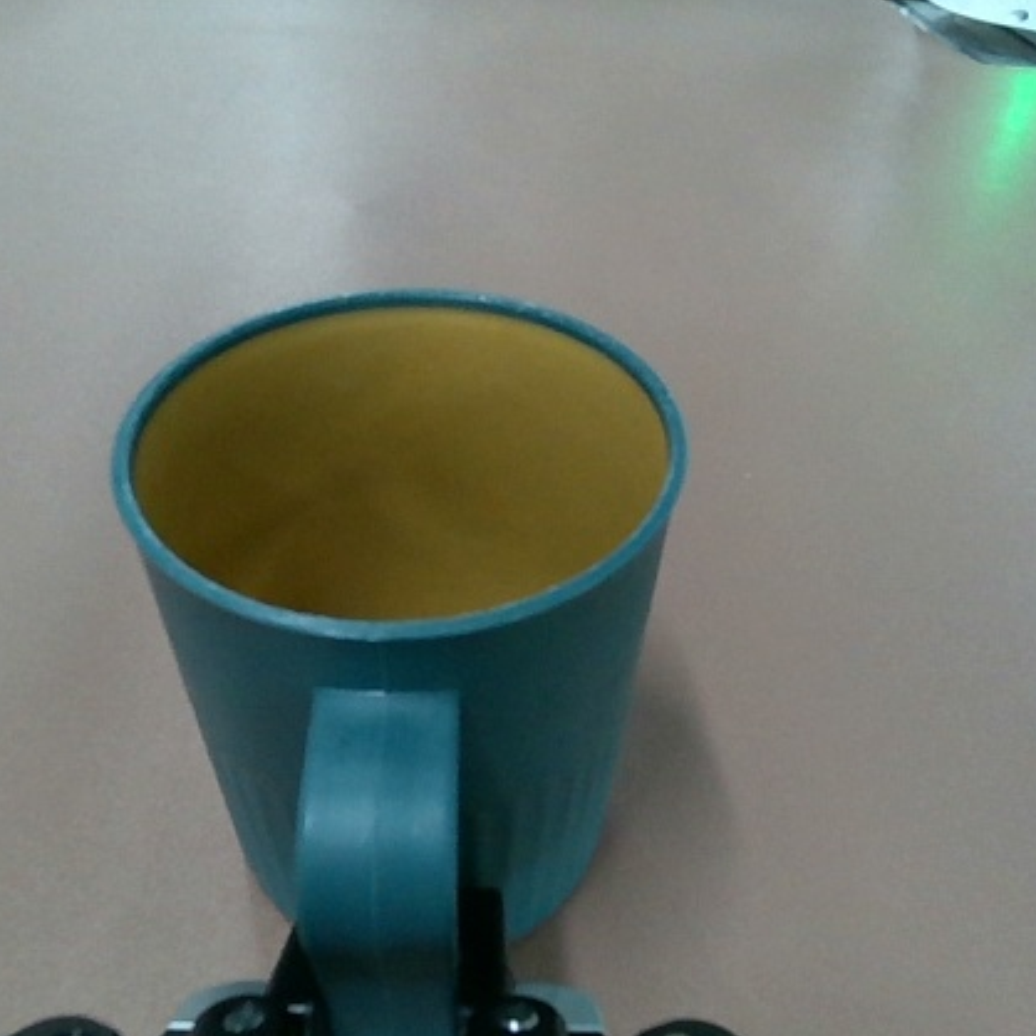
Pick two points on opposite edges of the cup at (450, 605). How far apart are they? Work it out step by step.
True span ~ 11.1 cm
Edge pixels: (340, 298), (558, 905)
Apparent span = sqrt((558 - 340)**2 + (905 - 298)**2) = 645 px
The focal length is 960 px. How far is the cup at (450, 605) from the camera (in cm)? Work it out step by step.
Distance from the camera = focal length * true span / apparent span = 960 * 11.1 / 645 = 16.5 cm
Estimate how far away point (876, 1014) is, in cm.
16.7
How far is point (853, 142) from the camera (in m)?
0.498
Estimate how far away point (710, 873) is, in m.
0.187
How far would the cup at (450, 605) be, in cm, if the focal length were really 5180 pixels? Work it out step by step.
Distance from the camera = focal length * true span / apparent span = 5180 * 11.1 / 645 = 89.1 cm
